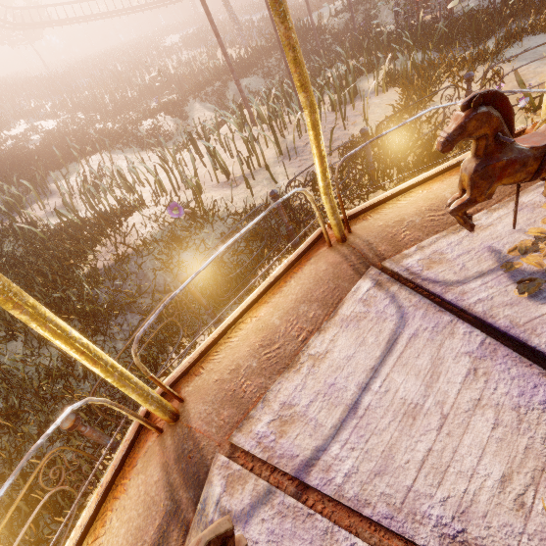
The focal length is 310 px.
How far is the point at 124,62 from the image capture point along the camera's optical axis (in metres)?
32.7

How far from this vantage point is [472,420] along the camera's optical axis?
1488 mm

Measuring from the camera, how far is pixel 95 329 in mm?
5649

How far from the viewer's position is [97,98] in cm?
2471

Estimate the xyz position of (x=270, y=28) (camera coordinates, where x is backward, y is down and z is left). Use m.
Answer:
(-34.48, -26.10, 0.25)

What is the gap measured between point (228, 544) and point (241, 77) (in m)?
20.4

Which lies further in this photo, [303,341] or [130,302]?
[130,302]

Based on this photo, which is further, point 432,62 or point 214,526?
point 432,62

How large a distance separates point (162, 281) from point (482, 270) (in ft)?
18.2

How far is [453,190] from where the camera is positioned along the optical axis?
2659 mm

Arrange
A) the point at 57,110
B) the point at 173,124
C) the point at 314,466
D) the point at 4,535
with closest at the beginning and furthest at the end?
the point at 314,466, the point at 4,535, the point at 173,124, the point at 57,110

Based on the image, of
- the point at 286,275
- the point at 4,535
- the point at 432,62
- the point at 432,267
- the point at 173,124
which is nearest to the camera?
the point at 432,267

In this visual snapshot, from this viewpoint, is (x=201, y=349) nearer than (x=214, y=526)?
No

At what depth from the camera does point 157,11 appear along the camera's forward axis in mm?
72916

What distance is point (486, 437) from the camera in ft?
4.65

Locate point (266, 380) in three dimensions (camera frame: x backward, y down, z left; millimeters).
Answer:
(-2134, 744, 44)

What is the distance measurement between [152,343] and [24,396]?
6.16 ft

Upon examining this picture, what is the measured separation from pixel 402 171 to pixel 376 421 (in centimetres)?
493

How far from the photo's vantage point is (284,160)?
26.8 ft

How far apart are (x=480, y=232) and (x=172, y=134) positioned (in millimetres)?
16710

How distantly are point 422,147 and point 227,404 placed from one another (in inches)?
212

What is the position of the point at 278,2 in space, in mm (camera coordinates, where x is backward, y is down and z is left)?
(-1757, -1471, -36)

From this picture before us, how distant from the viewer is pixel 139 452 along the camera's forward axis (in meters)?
2.01
